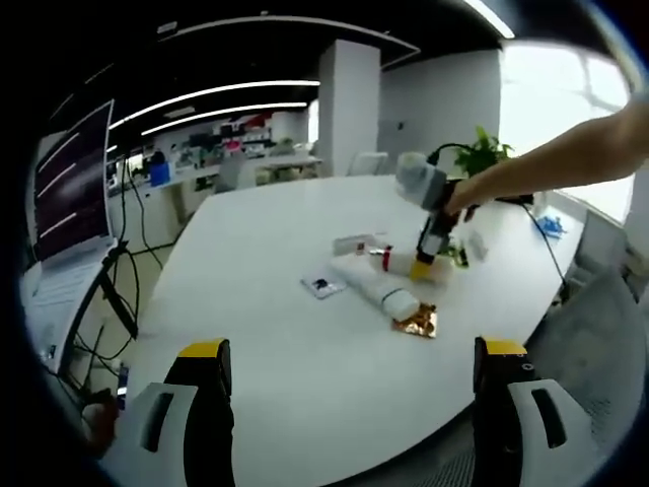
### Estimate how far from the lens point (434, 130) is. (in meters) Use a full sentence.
The distance from the camera to point (434, 130) is 2.394 meters.

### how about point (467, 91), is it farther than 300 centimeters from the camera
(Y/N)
N.

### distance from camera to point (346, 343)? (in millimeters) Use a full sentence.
Measured from the camera, point (346, 343) is 248 millimeters away.

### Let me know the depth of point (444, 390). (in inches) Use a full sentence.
The range from the camera to point (444, 390) is 7.1 inches.

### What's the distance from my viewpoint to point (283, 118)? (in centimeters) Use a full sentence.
Point (283, 118) has a depth from the camera of 457.5 centimeters.

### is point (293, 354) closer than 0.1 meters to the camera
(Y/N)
N.

